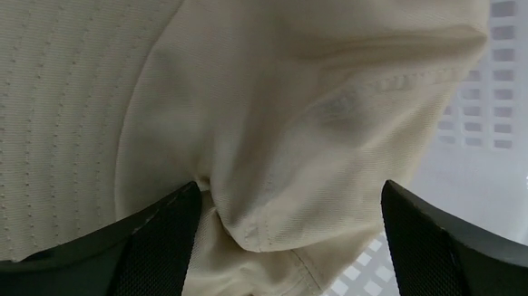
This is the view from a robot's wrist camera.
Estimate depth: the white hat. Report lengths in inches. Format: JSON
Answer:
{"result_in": 4.6}
